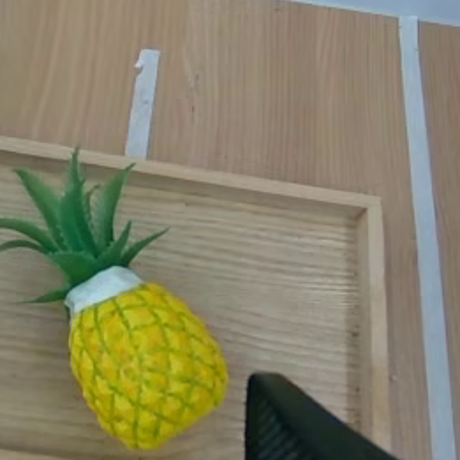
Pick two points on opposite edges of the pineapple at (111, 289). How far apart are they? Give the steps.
Actual size ~ 12.0 cm
Endpoints: (40, 179), (196, 420)
Apparent size = sqrt((196 - 40)**2 + (420 - 179)**2) = 287 px
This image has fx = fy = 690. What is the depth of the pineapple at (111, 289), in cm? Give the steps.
Depth = focal length * actual size / apparent size = 690 * 12.0 / 287 = 28.9 cm
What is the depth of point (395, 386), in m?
0.335
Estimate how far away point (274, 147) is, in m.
0.392
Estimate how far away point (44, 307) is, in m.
0.331
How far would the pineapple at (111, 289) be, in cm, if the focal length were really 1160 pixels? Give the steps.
Depth = focal length * actual size / apparent size = 1160 * 12.0 / 287 = 48.5 cm
